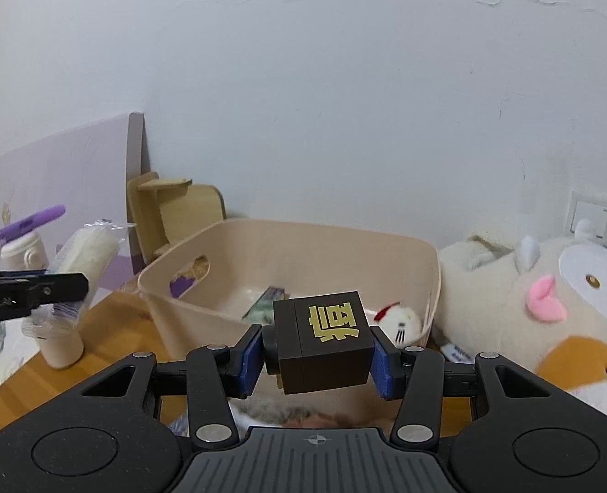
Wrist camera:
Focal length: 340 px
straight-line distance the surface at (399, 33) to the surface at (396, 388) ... 48.7 centimeters
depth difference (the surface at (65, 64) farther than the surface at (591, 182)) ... 25.8 centimeters
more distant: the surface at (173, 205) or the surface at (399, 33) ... The surface at (173, 205)
